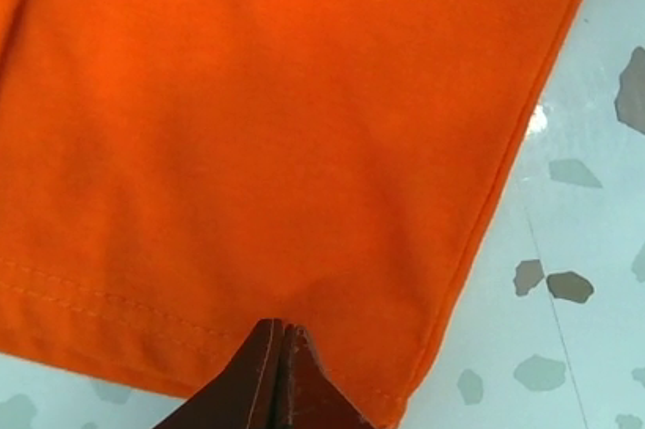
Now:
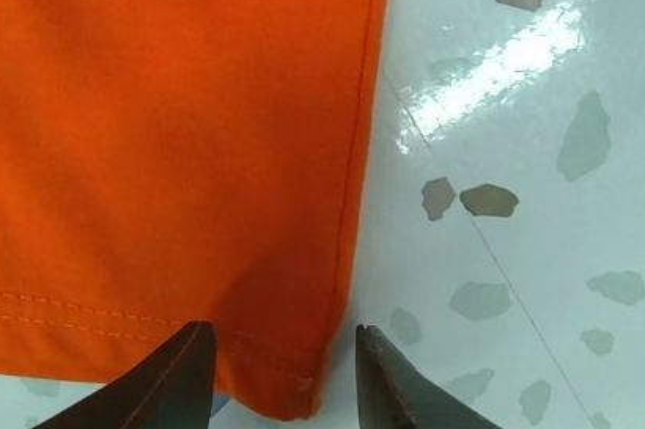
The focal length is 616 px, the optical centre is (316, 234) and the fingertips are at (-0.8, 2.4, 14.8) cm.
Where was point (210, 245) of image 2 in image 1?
[323, 284]
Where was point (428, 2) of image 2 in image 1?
[563, 107]
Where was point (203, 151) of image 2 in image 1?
[340, 197]
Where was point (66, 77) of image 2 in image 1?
[238, 106]
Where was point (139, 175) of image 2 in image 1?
[276, 208]
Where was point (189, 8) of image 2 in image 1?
[367, 69]
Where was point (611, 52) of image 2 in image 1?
out of view
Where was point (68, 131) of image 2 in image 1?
[224, 155]
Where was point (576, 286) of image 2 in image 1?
[622, 374]
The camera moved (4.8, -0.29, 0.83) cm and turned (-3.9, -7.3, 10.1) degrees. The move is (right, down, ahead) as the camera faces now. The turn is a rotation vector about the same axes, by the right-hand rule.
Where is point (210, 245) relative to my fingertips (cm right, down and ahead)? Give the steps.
Match in image 1: (323, 284)
Lens distortion: small
With the camera's turn undone = (323, 284) rotated by (3.9, 7.3, -10.1) degrees = (407, 233)
Parallax in x = 407 - 210 = 197 px
Pixels from centre = 407 - 316 = 91 px
Depth = (focal length × move right - pixels from centre × move ahead) / parallax = (616 × 4.8 - 91 × 0.83) / 197 = (2956.8 - 75.53) / 197 = 2881.27 / 197 = 14.6 cm
Right of the camera = (x - centre x) × depth / focal length = (210 - 316) × 14.6 / 616 = -2.5 cm
Down from the camera = (y - centre y) × depth / focal length = (245 - 234) × 14.6 / 616 = 0.3 cm
Offset = (right, down, depth) - fingertips = (-2.5, 0.3, 14.6) - (-0.8, 2.4, 14.8) = (-1.7, -2.1, -0.2) cm
Between the fingers? maybe
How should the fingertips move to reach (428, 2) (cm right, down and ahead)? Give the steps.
Match in image 1: (563, 107)
Lens distortion: small
With the camera's turn undone = (563, 107) rotated by (3.9, 7.3, -10.1) degrees = (632, 1)
Parallax in x = 632 - 428 = 204 px
Pixels from centre = 632 - 316 = 316 px
Depth = (focal length × move right - pixels from centre × move ahead) / parallax = (616 × 4.8 - 316 × 0.83) / 204 = (2956.8 - 262.28) / 204 = 2694.52 / 204 = 13.2 cm
Right of the camera = (x - centre x) × depth / focal length = (428 - 316) × 13.2 / 616 = 2.4 cm
Down from the camera = (y - centre y) × depth / focal length = (2 - 234) × 13.2 / 616 = -5.0 cm
Offset = (right, down, depth) - fingertips = (2.4, -5.0, 13.2) - (-0.8, 2.4, 14.8) = (3.2, -7.4, -1.6) cm
Between the fingers? no
